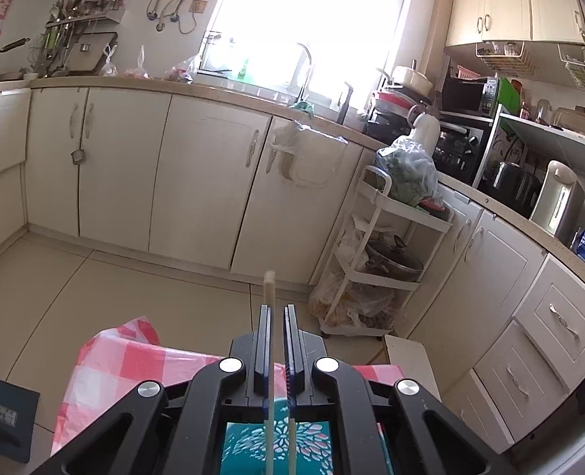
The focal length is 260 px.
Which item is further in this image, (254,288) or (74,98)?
(254,288)

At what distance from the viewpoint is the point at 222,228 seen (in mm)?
1014

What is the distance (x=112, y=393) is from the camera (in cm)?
20.9

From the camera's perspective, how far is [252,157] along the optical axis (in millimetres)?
907

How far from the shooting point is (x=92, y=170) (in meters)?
0.794

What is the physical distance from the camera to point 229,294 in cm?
109.1

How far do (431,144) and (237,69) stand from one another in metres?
1.079

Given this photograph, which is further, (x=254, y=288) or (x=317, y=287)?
(x=254, y=288)

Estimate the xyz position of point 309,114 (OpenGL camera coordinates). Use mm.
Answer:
(65, 436, -863)

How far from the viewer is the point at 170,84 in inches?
28.78

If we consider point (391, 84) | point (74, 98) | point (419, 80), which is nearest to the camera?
point (74, 98)

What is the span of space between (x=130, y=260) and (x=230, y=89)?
1.015m

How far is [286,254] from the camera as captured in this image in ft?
3.645

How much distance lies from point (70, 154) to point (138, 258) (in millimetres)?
558

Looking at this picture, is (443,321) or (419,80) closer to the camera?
(443,321)

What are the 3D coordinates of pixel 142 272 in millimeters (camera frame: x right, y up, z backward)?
(-639, -147, -993)

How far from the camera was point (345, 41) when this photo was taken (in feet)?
4.044

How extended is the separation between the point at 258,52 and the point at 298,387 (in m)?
1.576

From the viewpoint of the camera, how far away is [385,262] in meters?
0.914

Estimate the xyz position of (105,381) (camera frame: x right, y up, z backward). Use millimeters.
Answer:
(-216, -169, -216)

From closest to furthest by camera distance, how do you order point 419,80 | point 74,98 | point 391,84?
1. point 74,98
2. point 419,80
3. point 391,84

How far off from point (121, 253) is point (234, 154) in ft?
2.201

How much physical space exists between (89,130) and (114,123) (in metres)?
0.118
